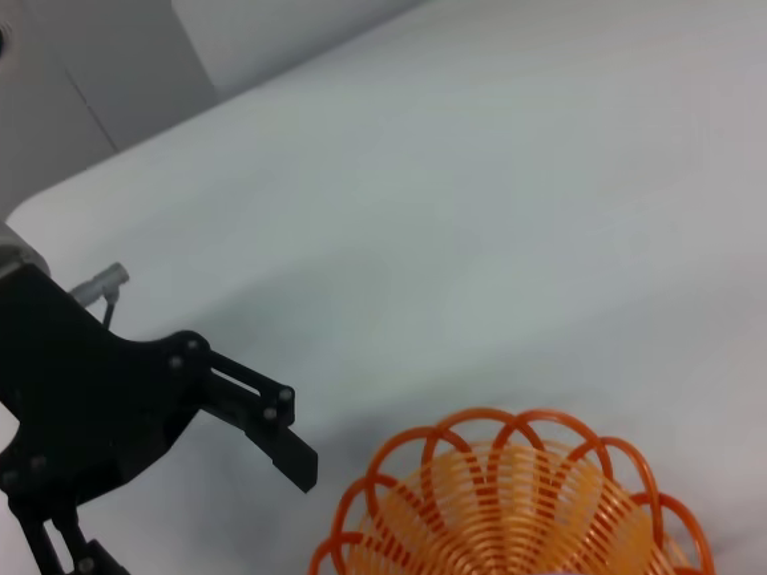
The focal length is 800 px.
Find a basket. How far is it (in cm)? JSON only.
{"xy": [501, 519], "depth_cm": 30.0}
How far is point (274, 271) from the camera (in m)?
0.50
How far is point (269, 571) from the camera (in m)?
0.34
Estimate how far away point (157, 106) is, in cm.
99.4
